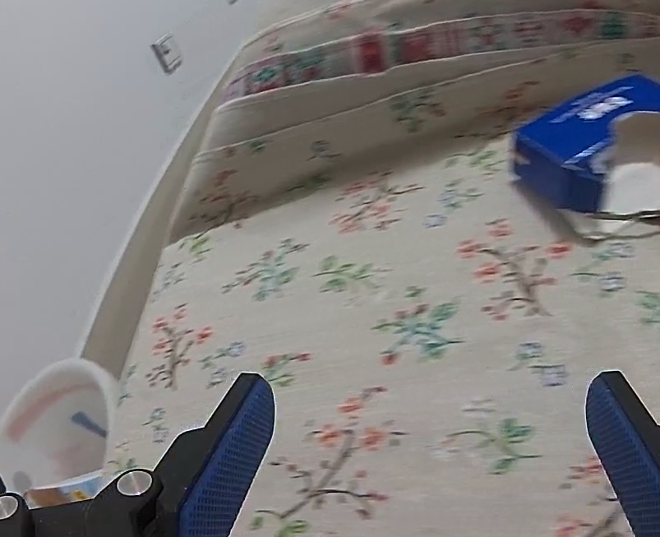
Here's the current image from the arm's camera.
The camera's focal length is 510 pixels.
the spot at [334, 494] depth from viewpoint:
19.4 centimetres
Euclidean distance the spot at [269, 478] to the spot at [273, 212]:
17.9 centimetres
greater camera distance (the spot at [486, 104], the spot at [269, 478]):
the spot at [486, 104]
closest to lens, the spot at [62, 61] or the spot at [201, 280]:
the spot at [201, 280]
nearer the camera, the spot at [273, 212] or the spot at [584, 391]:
the spot at [584, 391]
